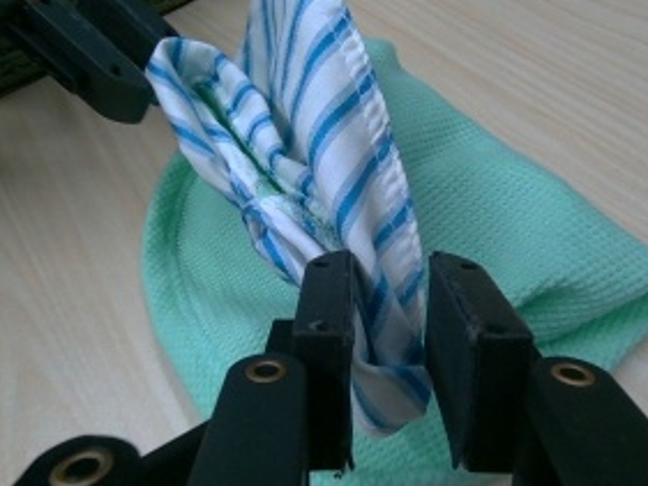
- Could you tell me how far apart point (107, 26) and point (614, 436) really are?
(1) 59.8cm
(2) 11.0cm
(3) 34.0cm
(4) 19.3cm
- 4
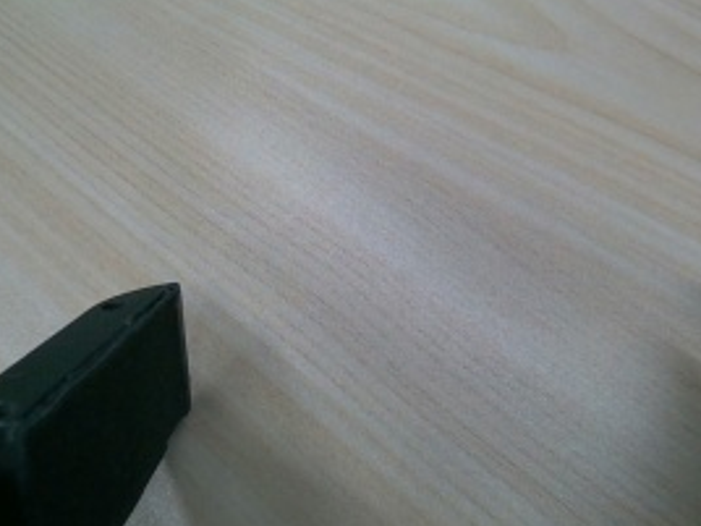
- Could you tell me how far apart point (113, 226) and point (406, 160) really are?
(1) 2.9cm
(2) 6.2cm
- 2
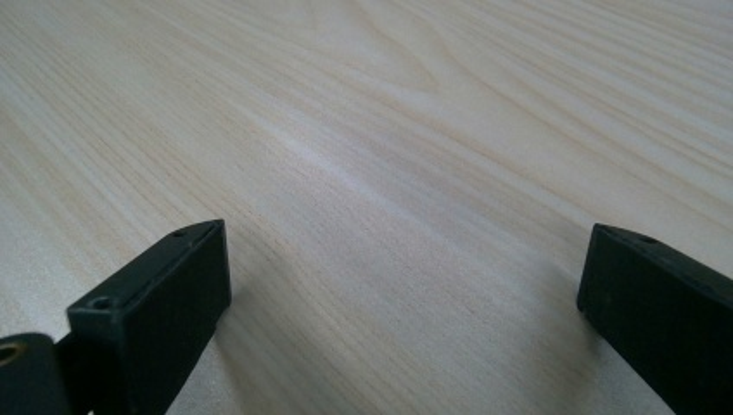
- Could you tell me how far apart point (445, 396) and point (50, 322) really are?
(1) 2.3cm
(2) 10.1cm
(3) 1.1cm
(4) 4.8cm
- 2
